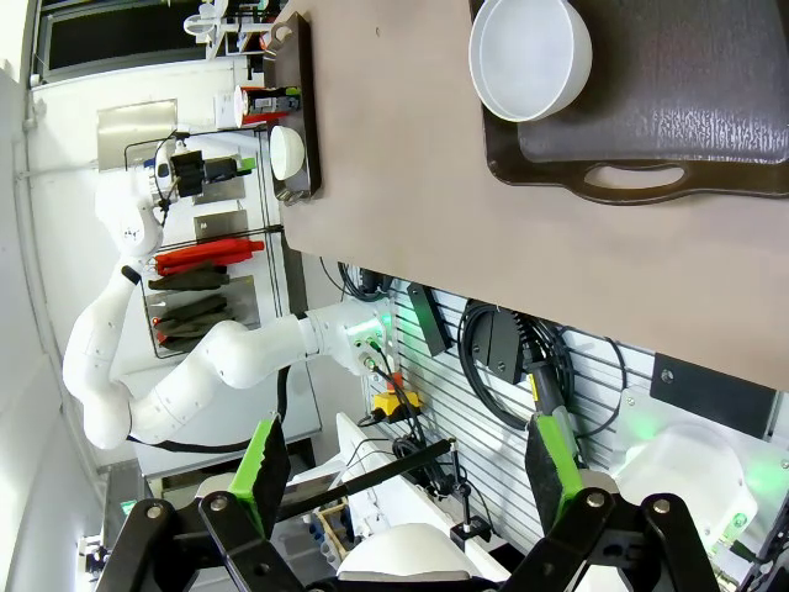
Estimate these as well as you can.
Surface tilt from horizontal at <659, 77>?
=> Approximately 0°.
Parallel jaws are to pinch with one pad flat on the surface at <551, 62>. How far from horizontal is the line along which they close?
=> Approximately 77°.
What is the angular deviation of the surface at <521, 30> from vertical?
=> Approximately 39°.
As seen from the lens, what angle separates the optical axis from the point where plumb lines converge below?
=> Approximately 63°.
